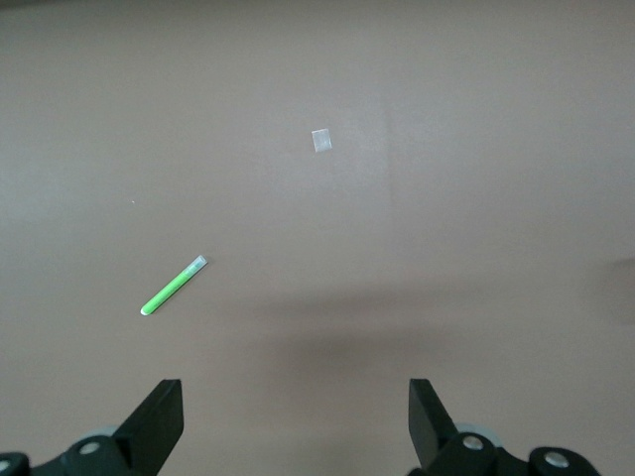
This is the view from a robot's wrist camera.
Pixel (563, 36) lies at roughly 50.4 cm from the camera.
Along the camera's viewing axis, pixel (230, 20) is 54.5 cm out.
The picture puts pixel (543, 432) at a depth of 55.8 cm.
From the viewpoint of this photo, pixel (548, 261) is 53.5 cm away.
By my estimate, pixel (393, 143) is 54.0 cm from the camera.
The camera sees pixel (200, 31) at a depth of 55.1 cm.
Pixel (146, 157) appears at a camera distance of 57.7 cm.
